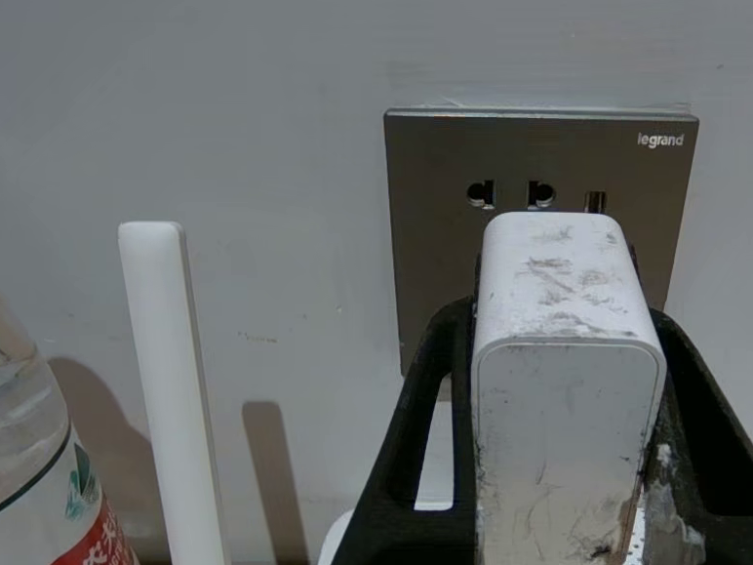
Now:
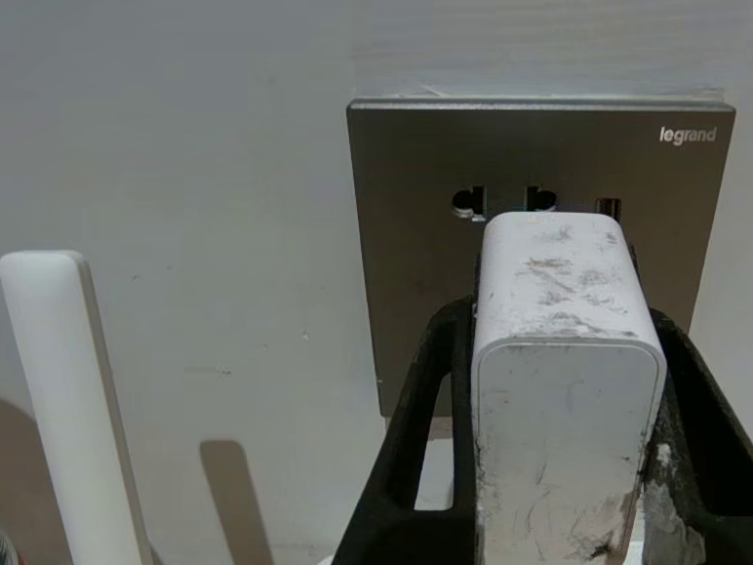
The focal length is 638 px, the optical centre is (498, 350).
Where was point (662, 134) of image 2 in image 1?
[640, 139]
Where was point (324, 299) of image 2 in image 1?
[357, 276]
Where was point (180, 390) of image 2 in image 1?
[230, 355]
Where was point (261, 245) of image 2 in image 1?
[306, 229]
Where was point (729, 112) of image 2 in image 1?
[694, 122]
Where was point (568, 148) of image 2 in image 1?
[563, 151]
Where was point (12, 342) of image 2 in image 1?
[89, 310]
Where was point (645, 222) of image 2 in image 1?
[630, 217]
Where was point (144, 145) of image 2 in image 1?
[214, 144]
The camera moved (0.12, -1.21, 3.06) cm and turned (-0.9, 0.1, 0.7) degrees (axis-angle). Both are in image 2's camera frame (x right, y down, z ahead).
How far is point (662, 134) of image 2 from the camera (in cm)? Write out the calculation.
Same point in image 1: (640, 139)
Lens distortion: small
With the camera's turn undone = (640, 139) rotated by (0.9, -0.1, -0.7) degrees = (637, 126)
Disparity in x = 637 - 662 = -25 px
Pixels from centre = 637 - 498 = 139 px
Depth = (focal length · move right - pixels from centre · move ahead) / disparity = (638 · 0.12 - 139 · 3.06) / (-25) = (76.56 - 425.34) / (-25) = -348.78 / (-25) = 14.0 cm
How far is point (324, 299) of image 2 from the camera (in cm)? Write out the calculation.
Same point in image 1: (357, 276)
Lens distortion: small
With the camera's turn undone = (357, 276) rotated by (0.9, -0.1, -0.7) degrees = (355, 268)
Disparity in x = 355 - 324 = 31 px
Pixels from centre = 355 - 498 = -143 px
Depth = (focal length · move right - pixels from centre · move ahead) / disparity = (638 · 0.12 - (-143) · 3.06) / 31 = (76.56 - (-437.58)) / 31 = 514.14 / 31 = 16.6 cm
